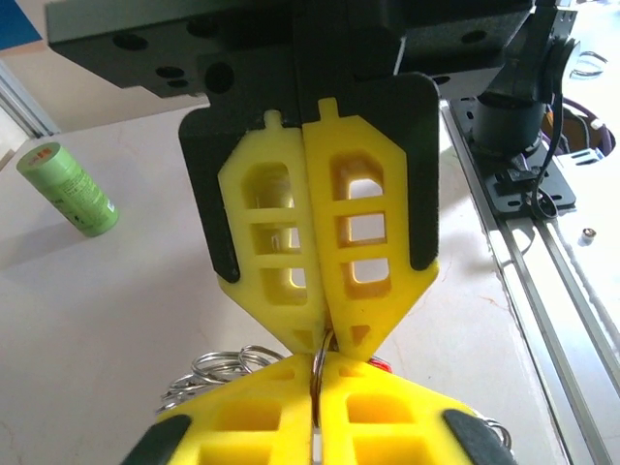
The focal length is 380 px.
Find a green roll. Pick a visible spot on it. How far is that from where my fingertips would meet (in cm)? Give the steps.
Where the fingertips would meet: at (317, 373), depth ≈ 9.4 cm
Green roll: at (50, 169), depth ≈ 39.1 cm
Forward = object depth - fingertip depth = 39.1 - 9.4 = 29.7 cm
Right of the fingertips ≈ -27.1 cm
Down from the fingertips ≈ -10.0 cm
Total distance = √(forward² + right² + down²) = √(29.7² + (-27.1)² + (-10.0)²) = 41.4 cm
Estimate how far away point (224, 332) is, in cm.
33.5
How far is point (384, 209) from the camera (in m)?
0.080
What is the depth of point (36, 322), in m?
0.393
